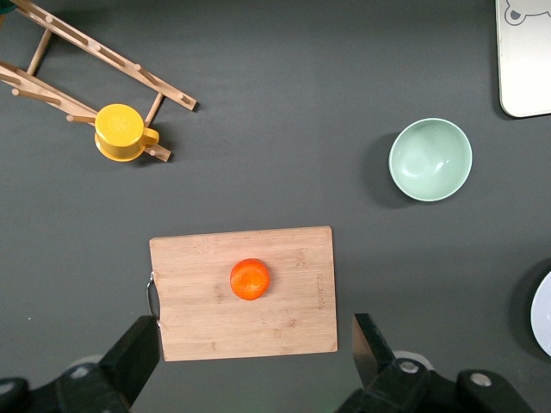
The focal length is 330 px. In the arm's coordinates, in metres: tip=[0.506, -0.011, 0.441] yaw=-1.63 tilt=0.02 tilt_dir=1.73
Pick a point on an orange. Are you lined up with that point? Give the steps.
Orange: pixel (250, 275)
Spot straight below the gripper: (278, 221)
Offset right in the picture ~ -0.049 m
Offset up in the picture ~ -0.084 m
Picture right, in the arm's axes = (cos(yaw), sin(yaw)) = (cos(-1.63), sin(-1.63)) = (-0.059, -0.998)
Picture up, in the arm's axes = (-sin(yaw), cos(yaw)) = (0.998, -0.059)
Move = offset right * picture right + offset up * picture up = -0.049 * (-0.059, -0.998) + (-0.084) * (0.998, -0.059) = (-0.081, 0.054) m
Goal = tip + move = (0.506, -0.011) + (-0.081, 0.054) = (0.425, 0.043) m
Length of the move = sqrt((-0.081)**2 + 0.054**2) = 0.097 m
Lined up (within 0.02 m)? 0.097 >= 0.02, so no
